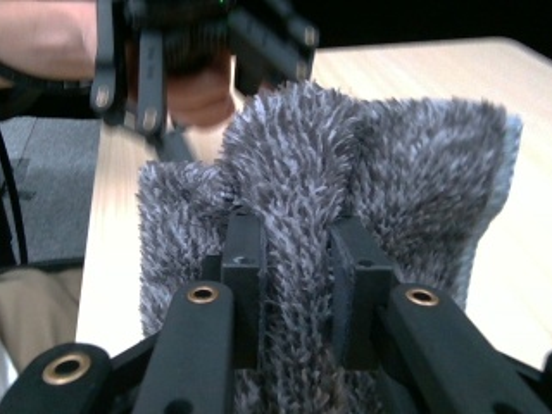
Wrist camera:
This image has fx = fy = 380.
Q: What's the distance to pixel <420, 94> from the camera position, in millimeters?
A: 462
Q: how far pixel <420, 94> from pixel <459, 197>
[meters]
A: 0.408
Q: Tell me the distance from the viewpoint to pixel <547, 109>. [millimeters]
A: 452
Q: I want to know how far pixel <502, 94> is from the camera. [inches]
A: 18.7
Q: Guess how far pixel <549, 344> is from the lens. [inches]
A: 9.3
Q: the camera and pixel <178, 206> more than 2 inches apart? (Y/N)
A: Y.
